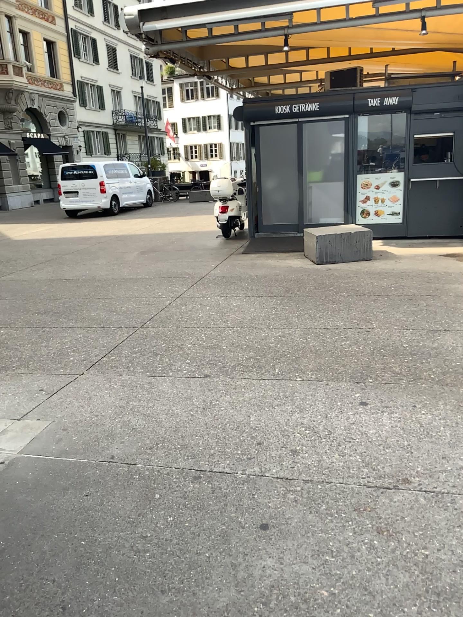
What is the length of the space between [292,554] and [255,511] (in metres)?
0.28

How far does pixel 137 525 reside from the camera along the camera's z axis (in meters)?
2.12

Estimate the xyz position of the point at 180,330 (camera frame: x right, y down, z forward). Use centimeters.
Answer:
(-44, 26, 460)

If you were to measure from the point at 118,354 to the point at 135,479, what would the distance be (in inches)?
71.1

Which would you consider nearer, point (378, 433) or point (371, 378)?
point (378, 433)

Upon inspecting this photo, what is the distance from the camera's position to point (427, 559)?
1.86 metres

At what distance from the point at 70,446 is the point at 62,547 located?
2.58 feet

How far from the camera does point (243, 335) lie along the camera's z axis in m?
4.37

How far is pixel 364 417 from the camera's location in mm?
2875

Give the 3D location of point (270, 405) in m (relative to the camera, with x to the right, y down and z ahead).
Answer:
(0.24, 0.63, 3.11)

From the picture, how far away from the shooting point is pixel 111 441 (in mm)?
2787

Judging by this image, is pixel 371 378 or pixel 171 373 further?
pixel 171 373

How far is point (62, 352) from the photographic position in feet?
14.0

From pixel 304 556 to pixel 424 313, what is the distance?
125 inches

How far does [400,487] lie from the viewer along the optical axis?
2264 mm

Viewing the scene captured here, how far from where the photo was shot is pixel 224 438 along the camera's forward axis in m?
2.75

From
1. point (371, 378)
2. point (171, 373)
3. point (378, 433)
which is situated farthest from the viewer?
point (171, 373)

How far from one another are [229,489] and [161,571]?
0.53 m

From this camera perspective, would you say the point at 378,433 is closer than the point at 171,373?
Yes

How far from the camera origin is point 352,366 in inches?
141

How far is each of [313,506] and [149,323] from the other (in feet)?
9.80

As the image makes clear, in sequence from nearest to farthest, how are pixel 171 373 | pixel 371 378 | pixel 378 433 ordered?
pixel 378 433, pixel 371 378, pixel 171 373

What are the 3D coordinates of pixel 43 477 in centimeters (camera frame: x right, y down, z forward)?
(-91, 85, 249)
